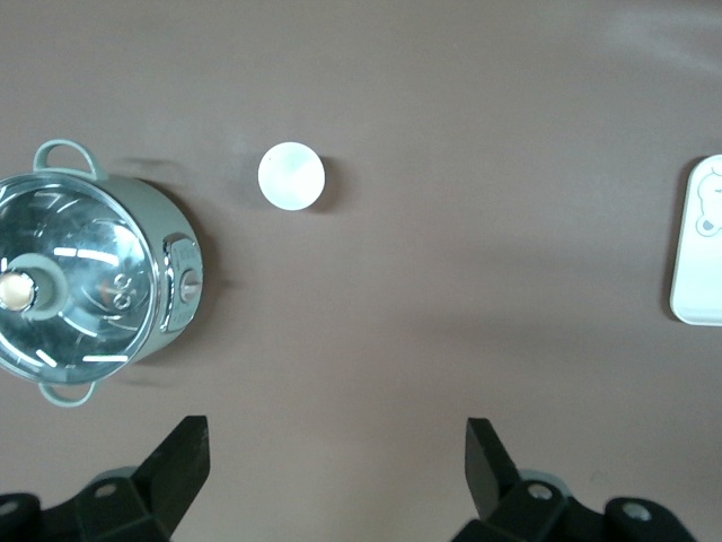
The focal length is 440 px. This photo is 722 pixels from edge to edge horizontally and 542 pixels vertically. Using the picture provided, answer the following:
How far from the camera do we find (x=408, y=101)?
0.566 metres

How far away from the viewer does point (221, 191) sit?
23.42 inches

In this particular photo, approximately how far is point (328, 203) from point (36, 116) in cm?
41.5

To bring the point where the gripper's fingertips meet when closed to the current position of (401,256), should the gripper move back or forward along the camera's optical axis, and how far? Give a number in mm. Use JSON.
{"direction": "forward", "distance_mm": 432}

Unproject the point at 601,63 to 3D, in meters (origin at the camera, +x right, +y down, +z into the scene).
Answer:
(0.300, -0.268, 0.549)

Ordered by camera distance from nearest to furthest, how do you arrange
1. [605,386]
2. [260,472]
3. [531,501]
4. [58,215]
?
1. [531,501]
2. [58,215]
3. [605,386]
4. [260,472]

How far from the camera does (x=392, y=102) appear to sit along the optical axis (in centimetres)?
56.8

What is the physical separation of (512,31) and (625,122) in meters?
0.186

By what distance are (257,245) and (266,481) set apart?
0.356 m

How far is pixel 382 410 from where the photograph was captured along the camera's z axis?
0.630 metres

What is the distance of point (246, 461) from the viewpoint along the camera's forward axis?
0.653 m

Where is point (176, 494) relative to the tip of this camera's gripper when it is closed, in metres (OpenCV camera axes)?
(-0.045, 0.002, -0.037)

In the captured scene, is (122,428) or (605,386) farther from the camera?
(122,428)

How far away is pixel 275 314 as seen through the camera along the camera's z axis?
24.28 inches

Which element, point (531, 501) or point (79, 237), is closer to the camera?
point (531, 501)

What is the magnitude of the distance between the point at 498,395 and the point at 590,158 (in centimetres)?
34.4

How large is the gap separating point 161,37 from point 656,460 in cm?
89.6

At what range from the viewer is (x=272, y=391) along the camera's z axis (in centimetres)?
63.4

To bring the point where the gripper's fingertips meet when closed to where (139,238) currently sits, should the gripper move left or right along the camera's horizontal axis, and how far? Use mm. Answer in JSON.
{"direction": "left", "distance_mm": 235}

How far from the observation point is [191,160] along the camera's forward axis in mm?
590

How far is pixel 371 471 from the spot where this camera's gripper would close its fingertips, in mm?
532

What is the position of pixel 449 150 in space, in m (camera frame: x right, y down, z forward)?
(0.111, -0.164, 0.573)

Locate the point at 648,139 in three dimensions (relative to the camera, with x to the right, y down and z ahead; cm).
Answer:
(36.6, -17.6, 55.9)

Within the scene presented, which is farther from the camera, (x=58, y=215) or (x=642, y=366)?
(x=642, y=366)

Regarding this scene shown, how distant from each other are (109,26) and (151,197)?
24.3cm

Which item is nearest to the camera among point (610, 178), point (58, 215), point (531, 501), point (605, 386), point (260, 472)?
point (531, 501)

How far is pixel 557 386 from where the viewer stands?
24.13 inches
